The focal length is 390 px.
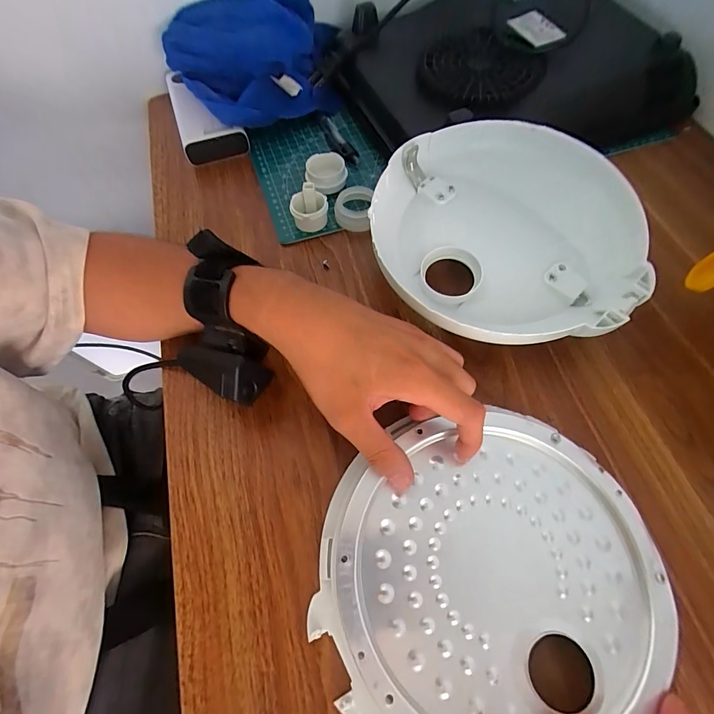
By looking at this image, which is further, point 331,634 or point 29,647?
point 29,647

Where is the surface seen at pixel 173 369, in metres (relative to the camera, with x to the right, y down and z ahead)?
(-0.146, 0.010, 0.312)

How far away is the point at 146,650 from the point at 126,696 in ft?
0.105

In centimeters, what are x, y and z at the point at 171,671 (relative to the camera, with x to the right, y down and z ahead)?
(-15.9, 26.9, 33.5)

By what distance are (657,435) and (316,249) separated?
0.309 meters

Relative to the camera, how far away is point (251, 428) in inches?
11.35

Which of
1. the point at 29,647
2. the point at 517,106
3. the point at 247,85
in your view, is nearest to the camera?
the point at 29,647

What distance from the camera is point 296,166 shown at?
413mm

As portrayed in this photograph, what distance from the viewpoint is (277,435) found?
0.933ft

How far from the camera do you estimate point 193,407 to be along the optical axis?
0.296 m

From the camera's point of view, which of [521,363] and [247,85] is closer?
[521,363]

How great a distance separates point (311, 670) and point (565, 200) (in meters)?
0.383

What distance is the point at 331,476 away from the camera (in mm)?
271

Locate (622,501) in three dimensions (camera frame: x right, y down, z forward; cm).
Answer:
(16.3, 8.9, 24.0)

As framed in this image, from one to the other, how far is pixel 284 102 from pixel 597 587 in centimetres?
51.8

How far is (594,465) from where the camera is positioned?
9.76 inches

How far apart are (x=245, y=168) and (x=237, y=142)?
0.025m

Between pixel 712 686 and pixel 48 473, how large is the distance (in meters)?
0.433

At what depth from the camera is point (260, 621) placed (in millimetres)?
233

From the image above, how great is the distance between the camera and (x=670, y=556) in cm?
24.6

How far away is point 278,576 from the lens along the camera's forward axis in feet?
0.799

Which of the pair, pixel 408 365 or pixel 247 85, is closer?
pixel 408 365

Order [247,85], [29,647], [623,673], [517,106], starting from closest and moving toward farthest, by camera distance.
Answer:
[623,673], [29,647], [517,106], [247,85]
